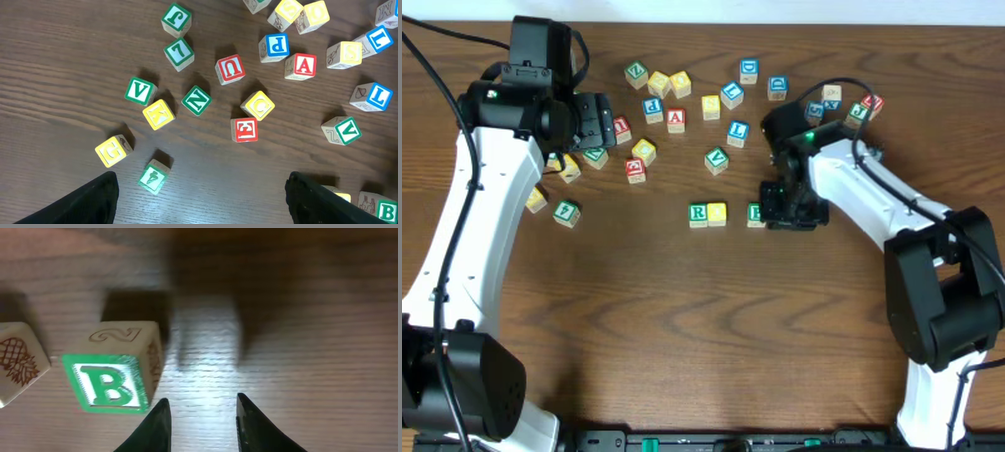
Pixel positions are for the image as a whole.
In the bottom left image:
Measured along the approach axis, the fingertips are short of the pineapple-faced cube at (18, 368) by 1cm.
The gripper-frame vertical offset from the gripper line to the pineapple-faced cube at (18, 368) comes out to 2cm up.
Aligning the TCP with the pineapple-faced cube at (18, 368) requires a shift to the left.
